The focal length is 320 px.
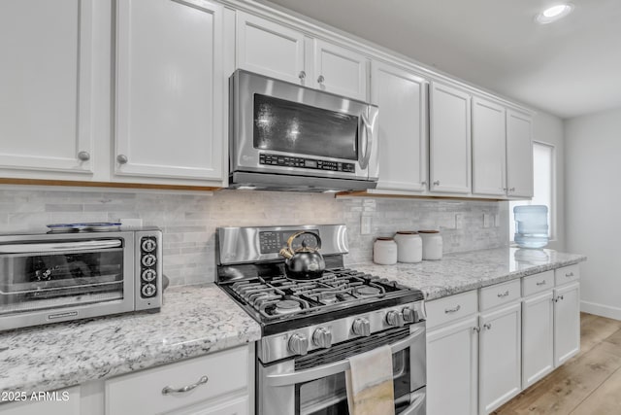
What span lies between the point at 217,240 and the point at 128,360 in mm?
847

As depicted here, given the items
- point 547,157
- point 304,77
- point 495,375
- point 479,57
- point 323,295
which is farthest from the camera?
point 547,157

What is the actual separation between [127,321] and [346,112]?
53.3 inches

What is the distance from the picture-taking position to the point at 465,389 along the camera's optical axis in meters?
1.77

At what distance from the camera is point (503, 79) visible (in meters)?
3.02

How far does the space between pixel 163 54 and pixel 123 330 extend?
3.44ft

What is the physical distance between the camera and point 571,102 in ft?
12.0

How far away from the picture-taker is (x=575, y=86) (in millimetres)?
3191

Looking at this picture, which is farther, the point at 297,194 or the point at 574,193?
the point at 574,193

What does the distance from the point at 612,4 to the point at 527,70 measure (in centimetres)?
94

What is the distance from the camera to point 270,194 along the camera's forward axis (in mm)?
1869

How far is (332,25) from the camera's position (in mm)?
2143

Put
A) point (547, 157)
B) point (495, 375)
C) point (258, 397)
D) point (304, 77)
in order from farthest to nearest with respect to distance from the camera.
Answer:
point (547, 157) > point (495, 375) > point (304, 77) > point (258, 397)

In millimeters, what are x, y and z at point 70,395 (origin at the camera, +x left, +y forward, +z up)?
(621, 827, -484)

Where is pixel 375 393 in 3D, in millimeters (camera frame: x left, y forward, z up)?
(-255, 1265, -732)

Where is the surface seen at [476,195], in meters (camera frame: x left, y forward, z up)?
(-1.32, 2.54, 0.09)

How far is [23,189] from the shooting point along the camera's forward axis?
129cm

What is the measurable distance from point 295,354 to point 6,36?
1421mm

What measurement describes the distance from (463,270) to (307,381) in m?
1.39

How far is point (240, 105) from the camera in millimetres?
1404

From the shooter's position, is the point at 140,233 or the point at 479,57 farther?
the point at 479,57

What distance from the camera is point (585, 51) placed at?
97.8 inches

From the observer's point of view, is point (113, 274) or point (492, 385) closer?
point (113, 274)
